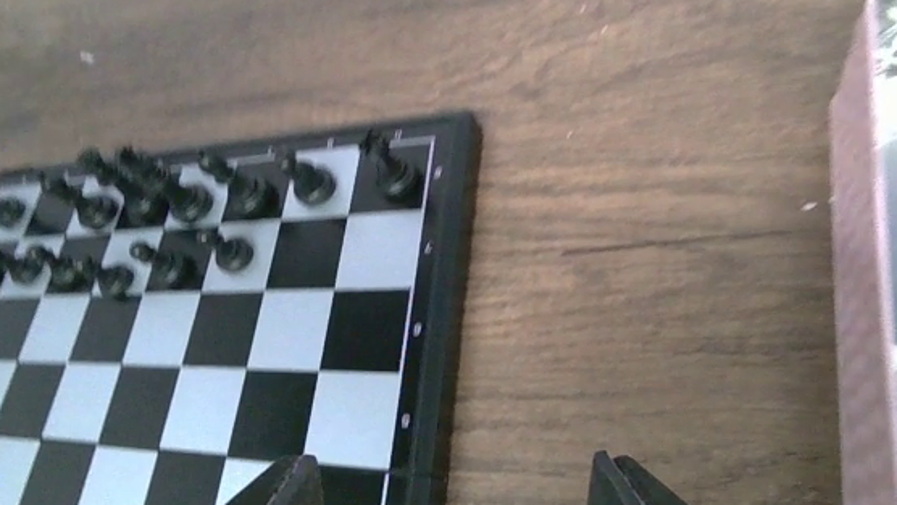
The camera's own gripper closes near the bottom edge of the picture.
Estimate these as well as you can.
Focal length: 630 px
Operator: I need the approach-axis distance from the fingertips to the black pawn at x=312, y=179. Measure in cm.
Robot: About 16.8cm
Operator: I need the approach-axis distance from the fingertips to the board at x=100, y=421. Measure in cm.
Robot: About 12.8cm
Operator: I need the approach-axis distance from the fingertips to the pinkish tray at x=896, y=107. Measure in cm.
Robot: About 14.2cm
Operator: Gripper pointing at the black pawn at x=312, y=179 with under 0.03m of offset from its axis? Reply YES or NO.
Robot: NO
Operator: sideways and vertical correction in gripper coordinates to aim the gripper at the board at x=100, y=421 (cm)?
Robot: Left 14.2cm, down 9.1cm
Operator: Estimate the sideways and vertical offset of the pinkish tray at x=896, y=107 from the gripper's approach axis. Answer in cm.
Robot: Right 14.8cm, up 3.2cm
